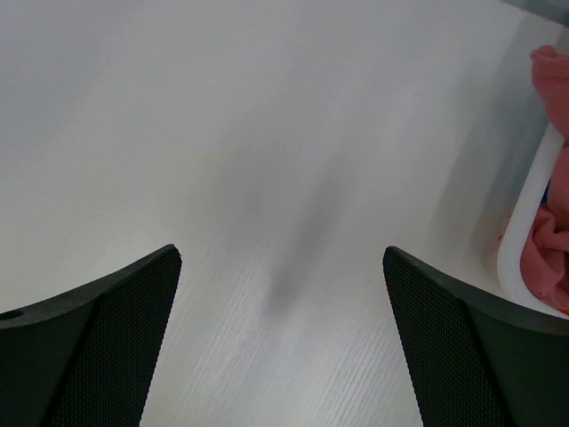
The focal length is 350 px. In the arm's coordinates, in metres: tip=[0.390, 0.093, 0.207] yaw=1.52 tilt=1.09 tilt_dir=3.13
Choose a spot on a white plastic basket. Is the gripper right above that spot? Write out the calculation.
White plastic basket: pixel (524, 213)
Spot straight below the gripper: (296, 274)
Offset right in the image ≈ 0.158 m
Offset up in the image ≈ 0.036 m
Image right, in the arm's axes = (cos(yaw), sin(yaw)) = (cos(1.52), sin(1.52)) = (0.051, 0.999)
Image up, in the arm's axes = (-sin(yaw), cos(yaw)) = (-0.999, 0.051)
Move = offset right × image right + offset up × image up = 0.158 × (0.051, 0.999) + 0.036 × (-0.999, 0.051) = (-0.028, 0.160) m
New position = tip + move = (0.390, 0.093) + (-0.028, 0.160) = (0.362, 0.253) m
Length of the move = √((-0.028)² + 0.160²) = 0.162 m
Lined up (within 0.02 m)? 0.162 ≥ 0.02, so no
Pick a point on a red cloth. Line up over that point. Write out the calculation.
Red cloth: pixel (544, 255)
Spot straight below the gripper: (296, 274)
Offset right in the image ≈ 0.175 m
Offset up in the image ≈ 0.009 m
Image right, in the arm's axes = (cos(yaw), sin(yaw)) = (cos(1.52), sin(1.52)) = (0.051, 0.999)
Image up, in the arm's axes = (-sin(yaw), cos(yaw)) = (-0.999, 0.051)
Move = offset right × image right + offset up × image up = 0.175 × (0.051, 0.999) + 0.009 × (-0.999, 0.051) = (0.000, 0.175) m
New position = tip + move = (0.390, 0.093) + (0.000, 0.175) = (0.390, 0.268) m
Length of the move = √(0.000² + 0.175²) = 0.175 m
Lined up already (within 0.02 m)? 0.175 ≥ 0.02, so no
